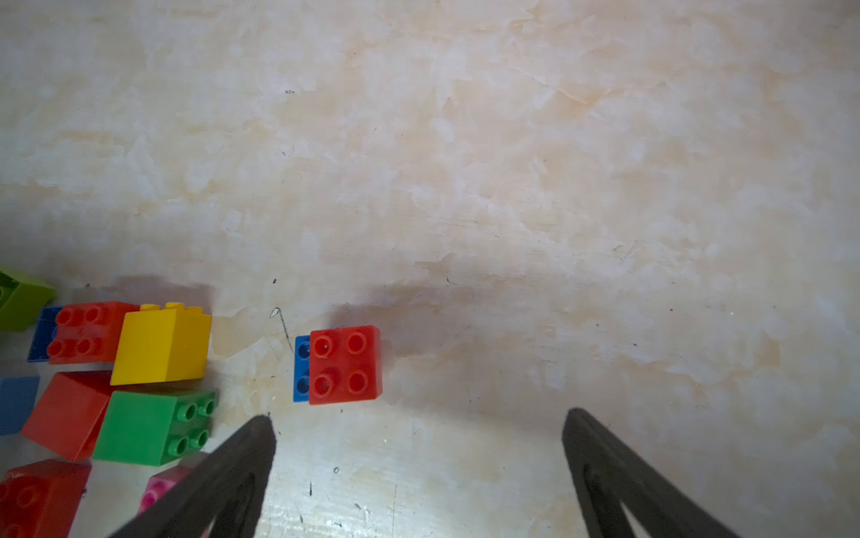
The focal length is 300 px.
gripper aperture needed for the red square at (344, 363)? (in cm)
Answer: about 3.4 cm
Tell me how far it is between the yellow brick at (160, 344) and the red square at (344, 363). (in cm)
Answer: about 11.9 cm
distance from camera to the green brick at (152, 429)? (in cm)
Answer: about 16.3 cm
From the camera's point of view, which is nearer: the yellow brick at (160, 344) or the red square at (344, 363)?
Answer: the red square
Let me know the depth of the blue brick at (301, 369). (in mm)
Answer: about 162 mm
